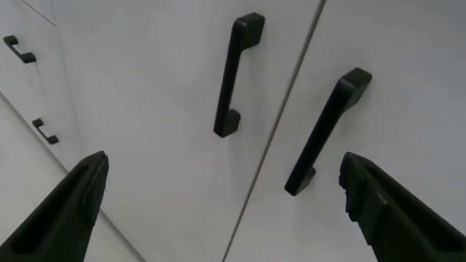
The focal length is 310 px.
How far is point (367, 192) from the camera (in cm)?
10.1
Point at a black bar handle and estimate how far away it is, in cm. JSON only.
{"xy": [351, 85], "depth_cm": 16.3}
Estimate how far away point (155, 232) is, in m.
0.545
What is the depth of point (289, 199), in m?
0.265
